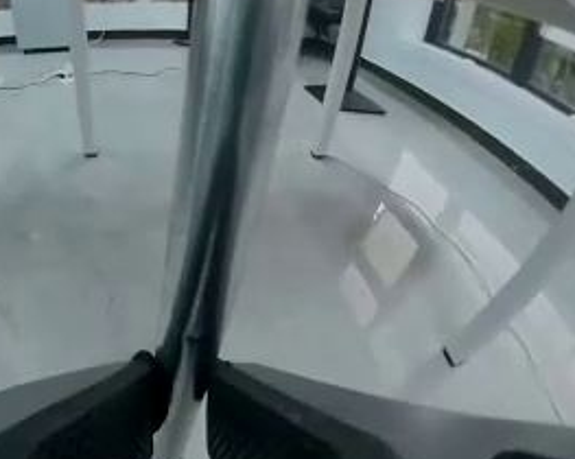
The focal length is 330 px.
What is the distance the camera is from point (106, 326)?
577 millimetres

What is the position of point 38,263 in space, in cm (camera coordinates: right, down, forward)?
(-57.0, 9.1, 61.6)

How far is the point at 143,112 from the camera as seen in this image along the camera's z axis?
1331 millimetres

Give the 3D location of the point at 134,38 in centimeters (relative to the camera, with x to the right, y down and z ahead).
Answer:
(-132.2, -181.8, 253.6)

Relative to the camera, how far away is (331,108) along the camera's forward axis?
1.248 metres

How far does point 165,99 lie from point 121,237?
1.021 metres

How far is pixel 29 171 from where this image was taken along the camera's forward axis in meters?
0.835

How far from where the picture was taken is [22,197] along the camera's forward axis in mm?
744

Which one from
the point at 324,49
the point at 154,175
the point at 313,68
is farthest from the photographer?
the point at 324,49

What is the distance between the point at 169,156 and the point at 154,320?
0.670 metres

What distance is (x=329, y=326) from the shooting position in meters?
0.751

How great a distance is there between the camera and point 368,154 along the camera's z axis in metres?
1.499

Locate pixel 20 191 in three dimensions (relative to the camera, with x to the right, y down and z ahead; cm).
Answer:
(-78.6, -11.0, 75.9)

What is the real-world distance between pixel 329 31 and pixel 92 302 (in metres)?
3.330

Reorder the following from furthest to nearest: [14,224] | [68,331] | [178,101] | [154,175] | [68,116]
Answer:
[178,101] > [68,116] > [154,175] > [14,224] > [68,331]

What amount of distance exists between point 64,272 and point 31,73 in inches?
69.71

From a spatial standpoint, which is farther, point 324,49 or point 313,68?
point 324,49

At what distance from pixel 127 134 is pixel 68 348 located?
921 millimetres

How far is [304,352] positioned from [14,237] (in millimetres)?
761

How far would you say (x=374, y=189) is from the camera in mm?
1275

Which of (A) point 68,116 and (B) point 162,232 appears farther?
(A) point 68,116

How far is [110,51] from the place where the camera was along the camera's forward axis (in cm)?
209.7

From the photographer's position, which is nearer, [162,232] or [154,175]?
[162,232]
